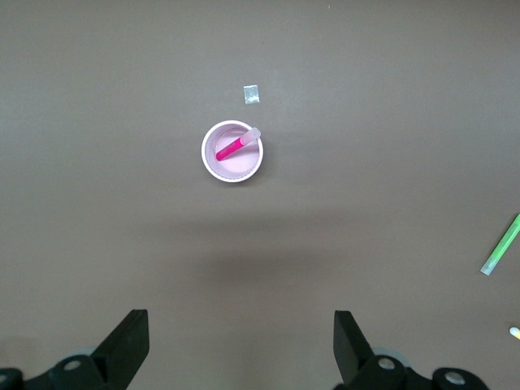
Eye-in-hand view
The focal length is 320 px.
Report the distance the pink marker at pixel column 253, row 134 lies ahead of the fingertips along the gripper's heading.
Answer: 301 millimetres
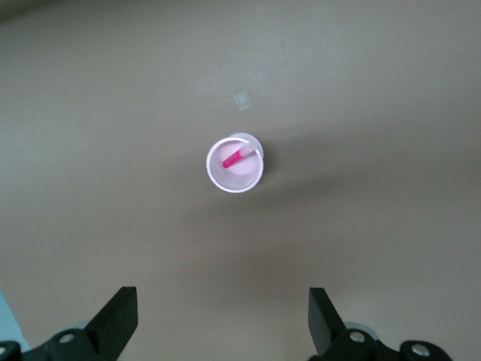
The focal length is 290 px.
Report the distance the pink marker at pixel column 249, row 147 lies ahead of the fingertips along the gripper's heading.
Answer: 286 millimetres
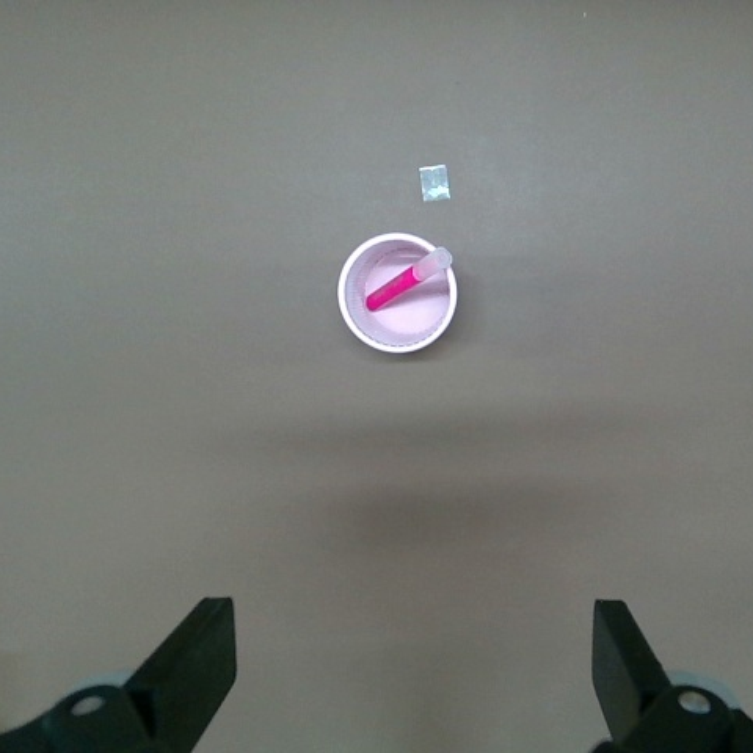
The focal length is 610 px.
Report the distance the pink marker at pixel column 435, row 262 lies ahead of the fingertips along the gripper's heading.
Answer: 297 millimetres
